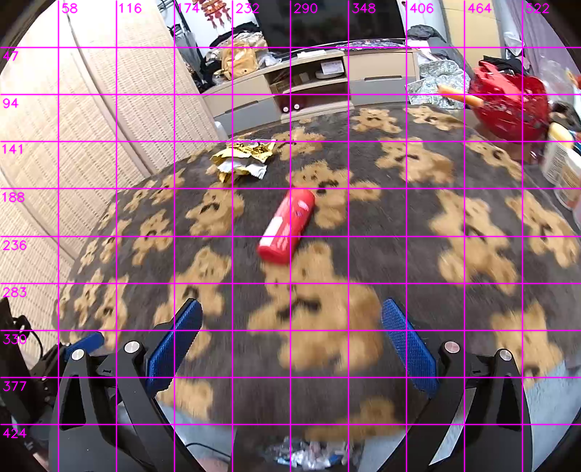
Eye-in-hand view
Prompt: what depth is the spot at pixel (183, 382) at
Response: approximately 0.168 m

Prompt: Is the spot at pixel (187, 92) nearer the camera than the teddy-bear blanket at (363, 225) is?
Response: no

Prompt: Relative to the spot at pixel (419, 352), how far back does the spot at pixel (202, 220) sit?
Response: approximately 0.251 m

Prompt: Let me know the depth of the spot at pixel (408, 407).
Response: approximately 0.109 m

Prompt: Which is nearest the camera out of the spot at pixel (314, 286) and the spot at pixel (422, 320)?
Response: the spot at pixel (422, 320)

